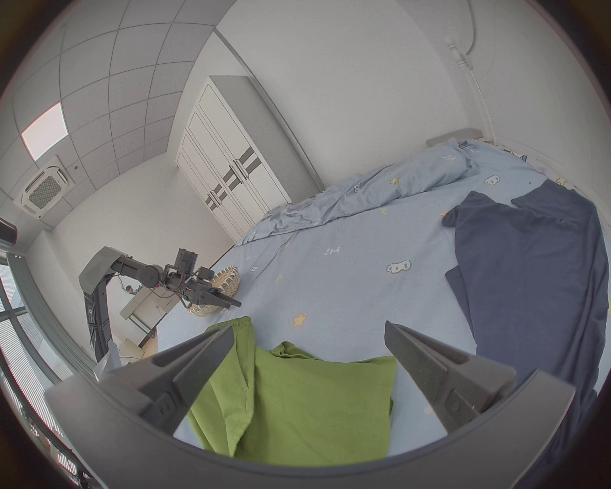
Operator: Would you say point (256, 182) lies more than 3 metres from where the camera is?
Robot: no
Operator: Would you say point (279, 270) lies more than 0.9 metres from where the camera is?
Robot: no
Operator: Would you say point (203, 144) lies more than 1 metre from where the camera is?
Robot: yes
Operator: Would you say point (328, 137) lies more than 3 metres from where the camera is?
Robot: no
Operator: Would you say point (222, 130) lies more than 3 metres from where the camera is?
Robot: no
Operator: Would you say point (261, 102) lies more than 0.78 metres from where the camera is?
Robot: yes
Operator: How far into the scene is point (429, 125), counting from the camera? Reply in plain English.
Robot: Its depth is about 0.94 metres.
Operator: How much distance lies between point (203, 144) and point (261, 102), point to point? Reply in plain English.
Robot: Close to 0.80 metres.
